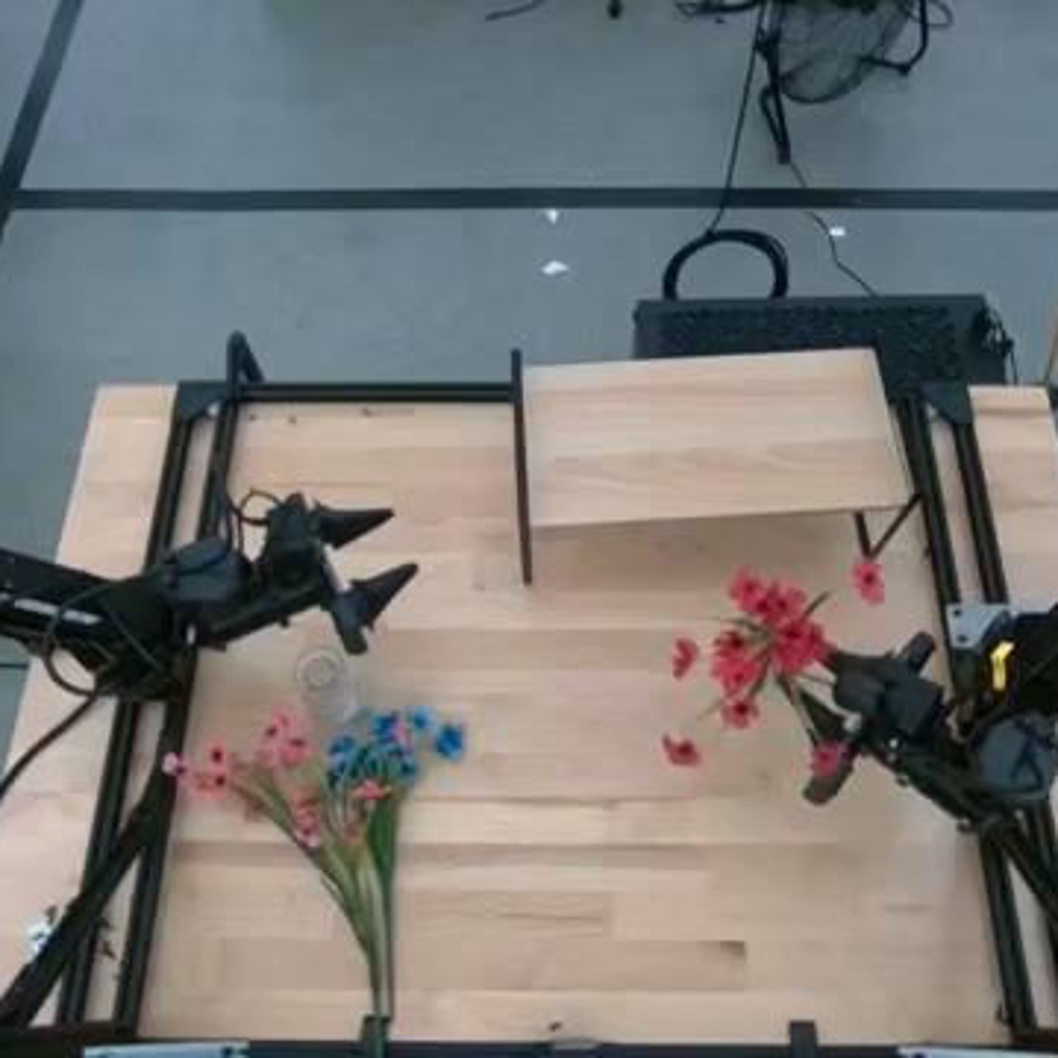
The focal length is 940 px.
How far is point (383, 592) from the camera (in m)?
0.908
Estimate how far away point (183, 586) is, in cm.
80.8
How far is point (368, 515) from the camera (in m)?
0.953
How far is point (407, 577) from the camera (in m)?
0.916
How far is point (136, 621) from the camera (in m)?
0.851
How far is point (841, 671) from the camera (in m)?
0.848
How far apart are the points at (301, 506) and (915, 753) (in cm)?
60.6
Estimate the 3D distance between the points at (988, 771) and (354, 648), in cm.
55.1
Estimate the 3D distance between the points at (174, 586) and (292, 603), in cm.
12.0
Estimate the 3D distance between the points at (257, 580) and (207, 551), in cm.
7.8
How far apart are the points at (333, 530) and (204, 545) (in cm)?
15.6
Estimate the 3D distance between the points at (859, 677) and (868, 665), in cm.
1.9
